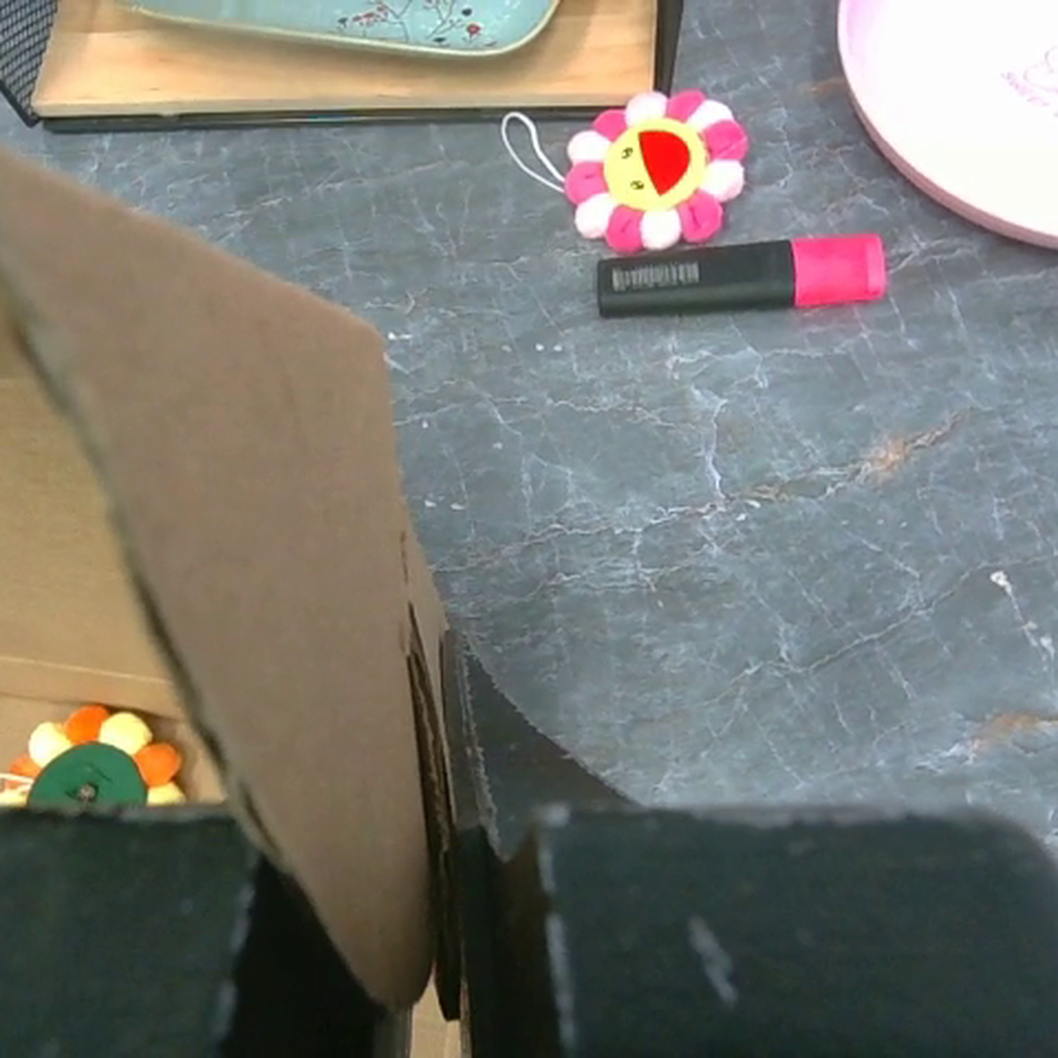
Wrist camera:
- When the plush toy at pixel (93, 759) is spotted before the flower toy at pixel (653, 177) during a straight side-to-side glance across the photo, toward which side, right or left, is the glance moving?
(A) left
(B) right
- (B) right
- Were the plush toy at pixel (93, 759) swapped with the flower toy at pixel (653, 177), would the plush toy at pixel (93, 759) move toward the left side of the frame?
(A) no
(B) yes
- (A) no
